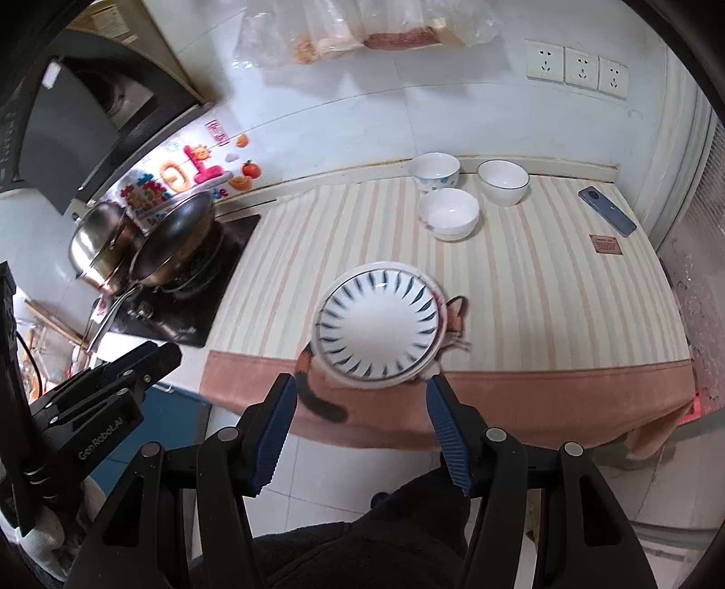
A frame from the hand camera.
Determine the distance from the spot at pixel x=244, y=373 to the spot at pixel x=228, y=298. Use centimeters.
20.1 cm
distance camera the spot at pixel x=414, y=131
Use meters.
0.524 m
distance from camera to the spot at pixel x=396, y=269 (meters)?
0.439 m
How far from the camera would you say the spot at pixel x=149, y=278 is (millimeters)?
505 mm
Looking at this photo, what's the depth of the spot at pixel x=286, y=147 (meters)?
0.598 m
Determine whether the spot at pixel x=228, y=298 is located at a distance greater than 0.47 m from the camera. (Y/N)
Y
